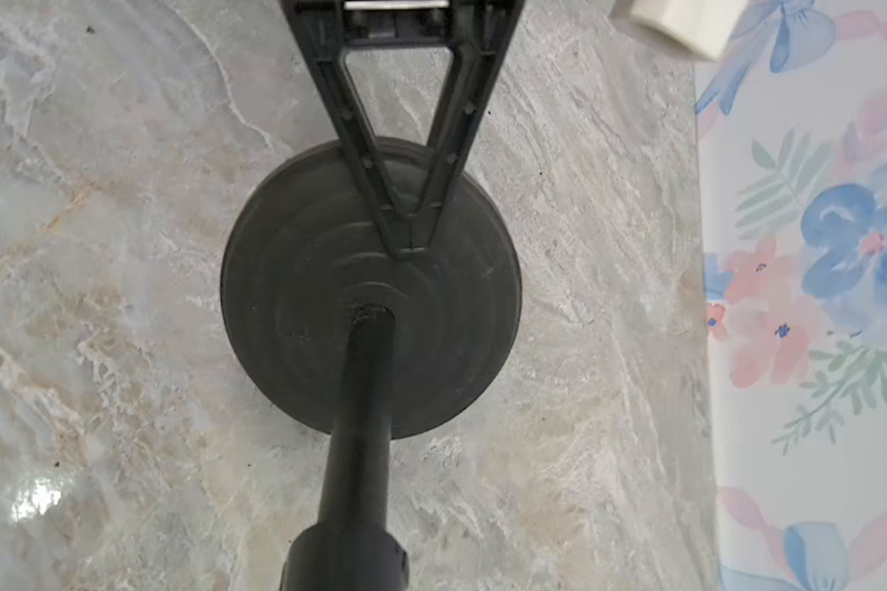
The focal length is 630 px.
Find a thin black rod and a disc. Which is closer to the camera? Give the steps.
Thin black rod: at (354, 492), depth ≈ 14.0 cm
Disc: at (305, 269), depth ≈ 21.8 cm
Depths: 14.0 < 21.8
Answer: thin black rod
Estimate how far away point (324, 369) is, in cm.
23.3
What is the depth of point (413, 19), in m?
0.177
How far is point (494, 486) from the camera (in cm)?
40.3
